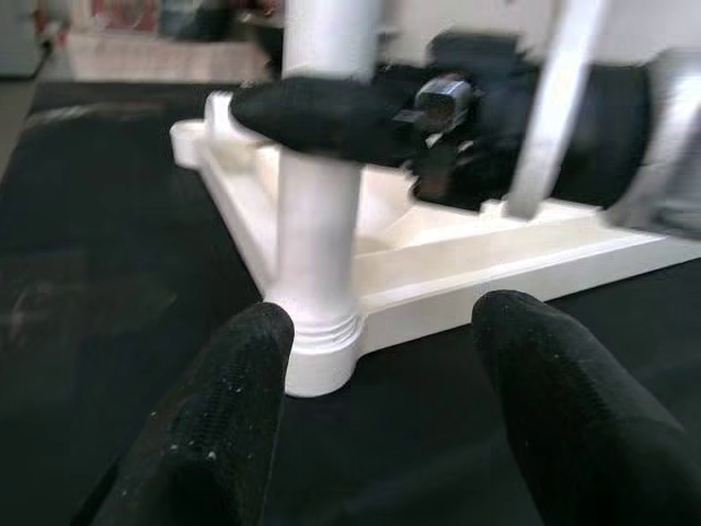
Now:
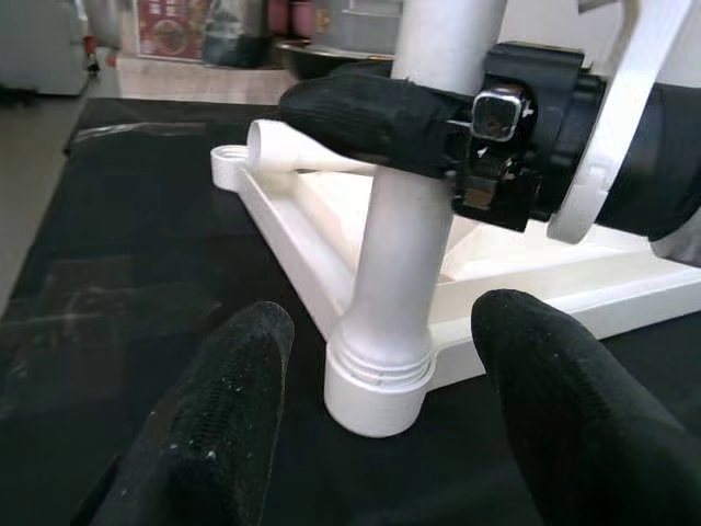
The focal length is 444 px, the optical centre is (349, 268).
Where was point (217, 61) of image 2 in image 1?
[176, 35]
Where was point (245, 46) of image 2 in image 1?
[206, 19]
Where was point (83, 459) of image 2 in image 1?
[30, 467]
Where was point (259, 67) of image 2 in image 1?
[221, 40]
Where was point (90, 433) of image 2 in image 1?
[37, 439]
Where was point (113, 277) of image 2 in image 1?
[64, 274]
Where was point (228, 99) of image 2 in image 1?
[190, 75]
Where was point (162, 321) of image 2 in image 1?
[116, 317]
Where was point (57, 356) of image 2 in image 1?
[2, 361]
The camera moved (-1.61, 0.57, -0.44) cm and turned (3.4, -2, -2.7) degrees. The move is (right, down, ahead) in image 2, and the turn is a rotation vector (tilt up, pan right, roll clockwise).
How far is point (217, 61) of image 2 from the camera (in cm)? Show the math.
In image 1: (176, 35)
Lens distortion: small
Without the rotation = (176, 35) rotated by (-3.4, 2, 2.7) degrees = (208, 63)
Parallax in x = 208 - 217 = -9 px, too small to triangulate
Depth ~ 98.8 cm
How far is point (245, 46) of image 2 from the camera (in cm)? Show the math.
In image 1: (206, 19)
Lens distortion: small
Without the rotation = (206, 19) rotated by (-3.4, 2, 2.7) degrees = (238, 49)
Parallax in x = 238 - 245 = -7 px, too small to triangulate
Depth ~ 99.9 cm
